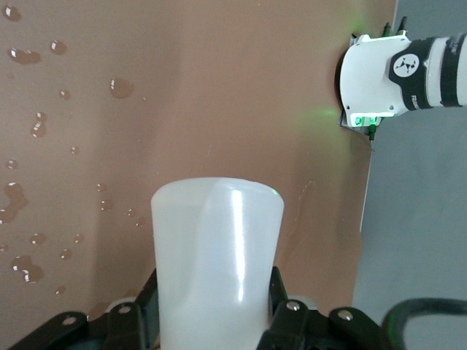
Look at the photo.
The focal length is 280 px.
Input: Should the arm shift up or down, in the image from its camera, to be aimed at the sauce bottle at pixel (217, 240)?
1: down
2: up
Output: 2: up
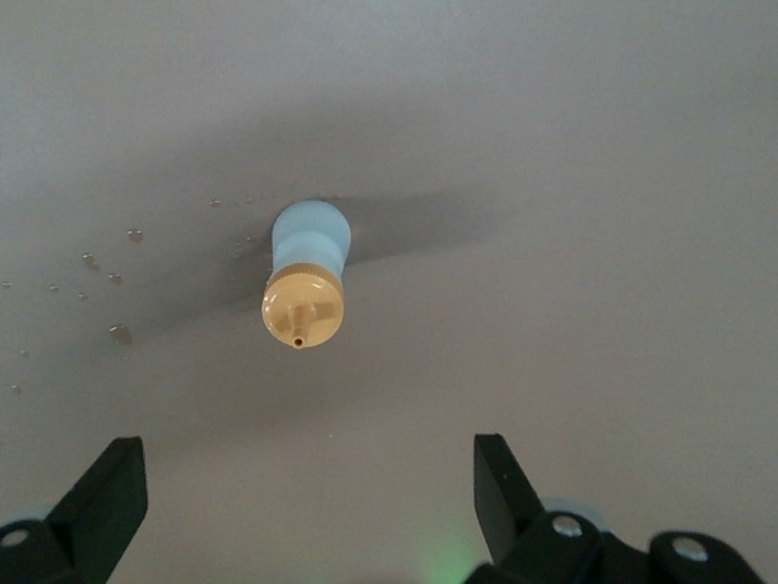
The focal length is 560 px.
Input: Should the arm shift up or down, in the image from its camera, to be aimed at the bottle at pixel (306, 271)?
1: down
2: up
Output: 2: up
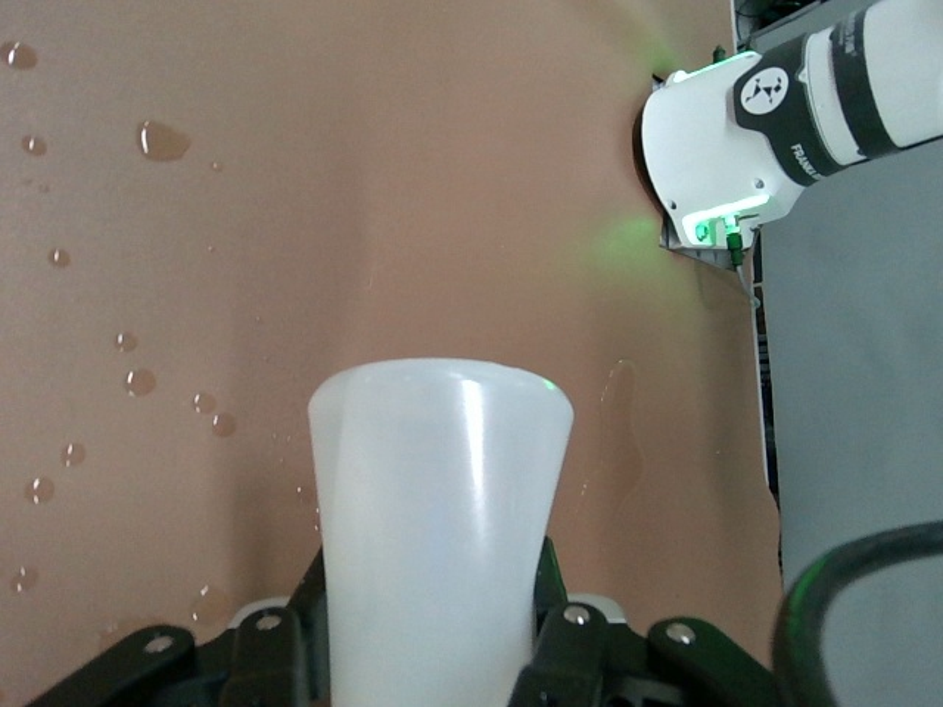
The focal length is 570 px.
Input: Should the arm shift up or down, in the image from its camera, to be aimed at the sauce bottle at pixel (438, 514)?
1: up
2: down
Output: 1: up
